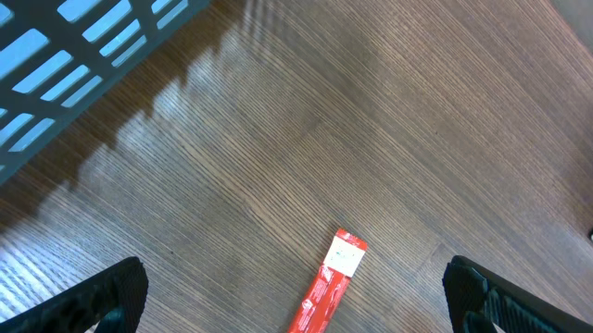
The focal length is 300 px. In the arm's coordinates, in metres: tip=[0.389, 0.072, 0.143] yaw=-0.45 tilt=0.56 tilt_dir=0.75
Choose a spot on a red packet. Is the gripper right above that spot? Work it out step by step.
Red packet: at (346, 251)
Going straight down, the gripper lands at: (253, 219)
Gap right in the image ≈ 0.079 m
Gap up in the image ≈ -0.027 m
Image right, in the arm's axes = (cos(yaw), sin(yaw)) = (cos(-0.45), sin(-0.45)) = (0.900, -0.435)
Image up, in the arm's axes = (-sin(yaw), cos(yaw)) = (0.435, 0.900)
Move = gap right × image right + gap up × image up = 0.079 × (0.900, -0.435) + (-0.027) × (0.435, 0.900) = (0.059, -0.059) m
Goal = tip + move = (0.389, 0.072) + (0.059, -0.059) = (0.448, 0.013) m
Distance to move = √(0.059² + (-0.059)²) = 0.083 m
Lined up (within 0.02 m)? 0.083 ≥ 0.02, so no
